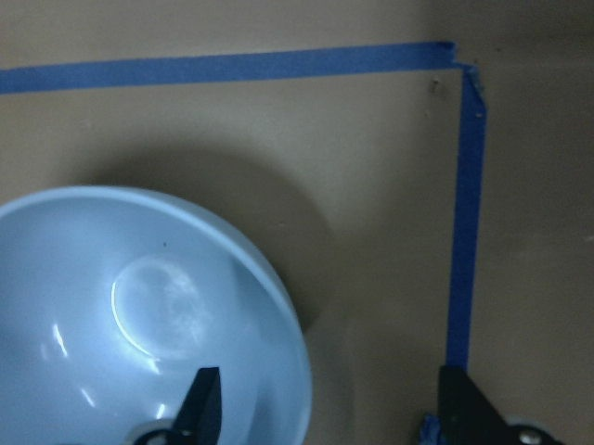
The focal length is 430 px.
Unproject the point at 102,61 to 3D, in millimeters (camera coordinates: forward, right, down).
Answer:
(170, -79, -64)

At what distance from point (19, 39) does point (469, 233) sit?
0.651 ft

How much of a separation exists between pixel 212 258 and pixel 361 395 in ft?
0.32

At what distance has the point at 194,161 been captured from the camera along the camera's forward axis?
0.18 metres

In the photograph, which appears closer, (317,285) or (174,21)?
(174,21)

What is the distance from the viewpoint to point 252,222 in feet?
0.60

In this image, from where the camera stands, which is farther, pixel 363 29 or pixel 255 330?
pixel 255 330

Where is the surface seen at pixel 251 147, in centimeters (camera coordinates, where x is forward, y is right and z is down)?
(17.6, -2.0, -3.0)

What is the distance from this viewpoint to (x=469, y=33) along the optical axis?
0.16 m

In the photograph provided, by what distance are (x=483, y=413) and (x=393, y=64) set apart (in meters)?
0.12

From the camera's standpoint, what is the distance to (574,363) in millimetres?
193

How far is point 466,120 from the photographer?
0.548 ft

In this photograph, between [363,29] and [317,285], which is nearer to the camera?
[363,29]

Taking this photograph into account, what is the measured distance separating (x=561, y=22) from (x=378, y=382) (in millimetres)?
166

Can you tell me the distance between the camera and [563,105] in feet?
0.54

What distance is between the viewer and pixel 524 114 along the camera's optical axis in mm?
165

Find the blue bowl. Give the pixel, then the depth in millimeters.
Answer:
[139, 307], 193 millimeters

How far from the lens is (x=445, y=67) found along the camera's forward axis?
0.16 meters
